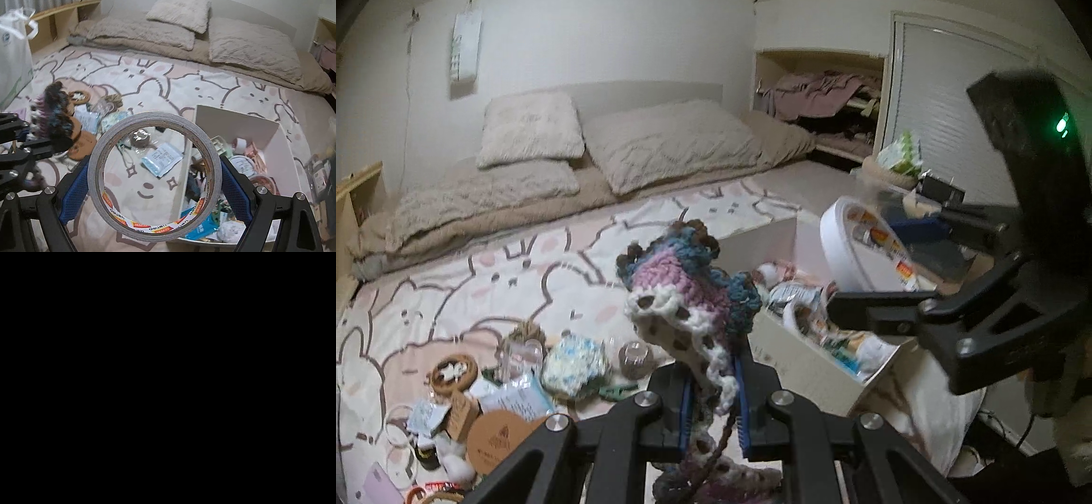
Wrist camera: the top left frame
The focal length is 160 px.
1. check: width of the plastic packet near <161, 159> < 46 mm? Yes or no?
No.
